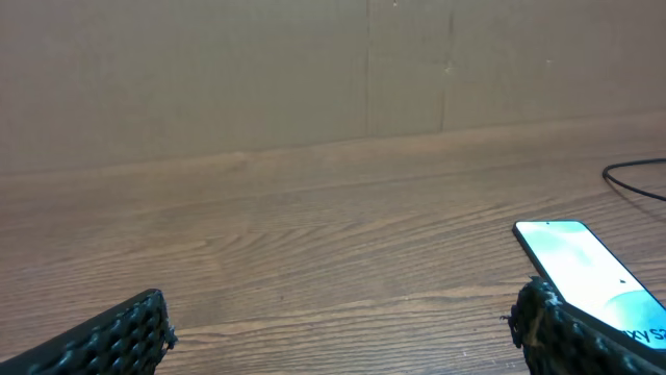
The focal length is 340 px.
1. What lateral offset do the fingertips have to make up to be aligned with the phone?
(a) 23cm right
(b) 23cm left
(a)
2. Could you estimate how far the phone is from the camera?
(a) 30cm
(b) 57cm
(a)
